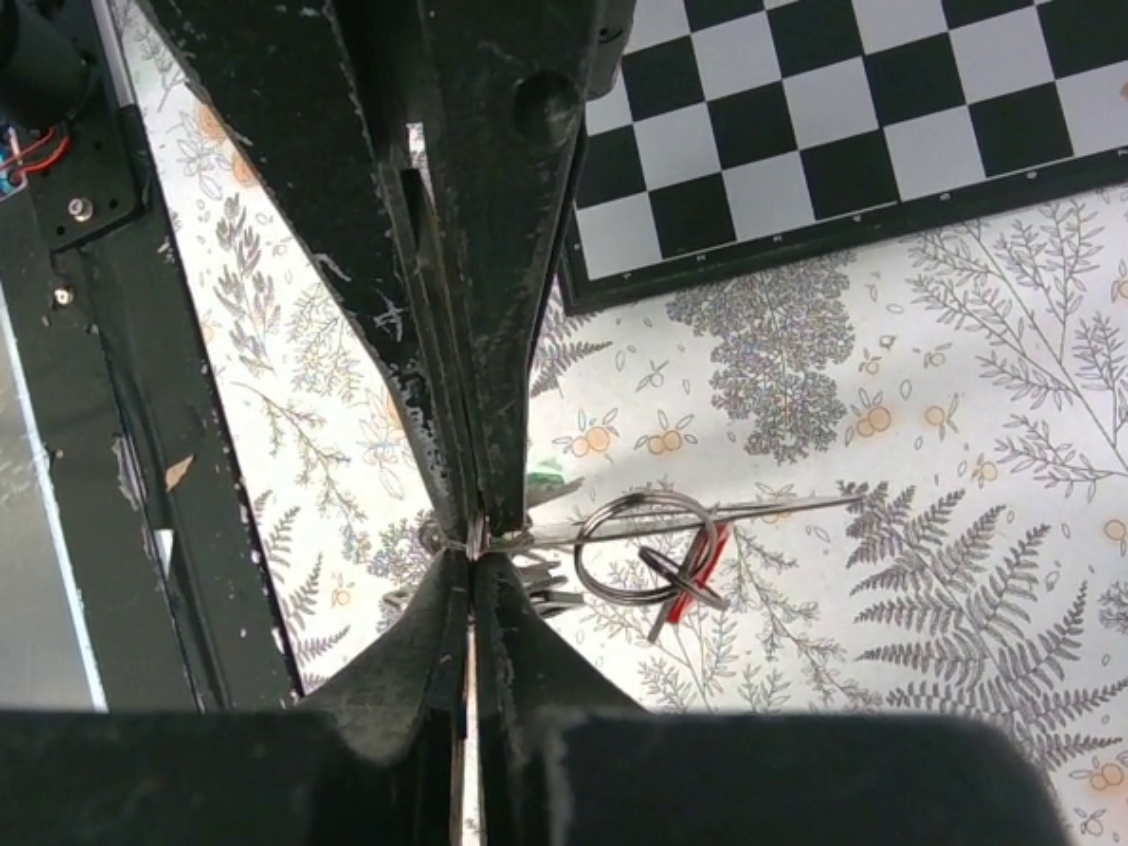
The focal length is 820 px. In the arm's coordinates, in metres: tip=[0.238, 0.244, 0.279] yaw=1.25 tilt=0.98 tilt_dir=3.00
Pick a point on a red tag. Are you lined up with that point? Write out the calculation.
Red tag: at (692, 577)
Going straight down, the gripper lands at: (617, 542)
Error right in the picture ≈ 0.036 m
Error up in the picture ≈ -0.016 m
Picture right, in the arm's axes = (cos(yaw), sin(yaw)) = (cos(1.25), sin(1.25)) = (0.315, 0.949)
Picture up, in the arm's axes = (-sin(yaw), cos(yaw)) = (-0.949, 0.315)
Move = error right × picture right + error up × picture up = 0.036 × (0.315, 0.949) + (-0.016) × (-0.949, 0.315) = (0.027, 0.029) m
New position = tip + move = (0.238, 0.244) + (0.027, 0.029) = (0.265, 0.273) m
Distance to move = √(0.027² + 0.029²) = 0.040 m
Lined up (within 0.02 m)? 0.040 ≥ 0.02, so no
